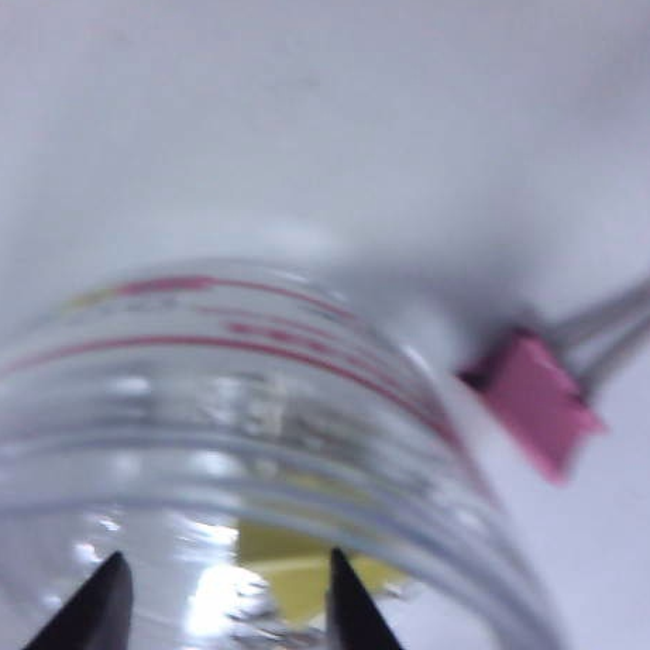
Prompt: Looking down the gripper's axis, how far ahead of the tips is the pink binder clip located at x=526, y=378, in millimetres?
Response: 32 mm

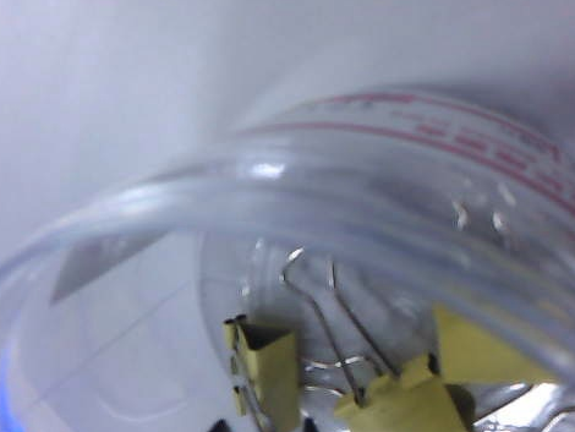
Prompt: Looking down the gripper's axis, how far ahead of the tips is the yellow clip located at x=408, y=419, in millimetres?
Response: 15 mm

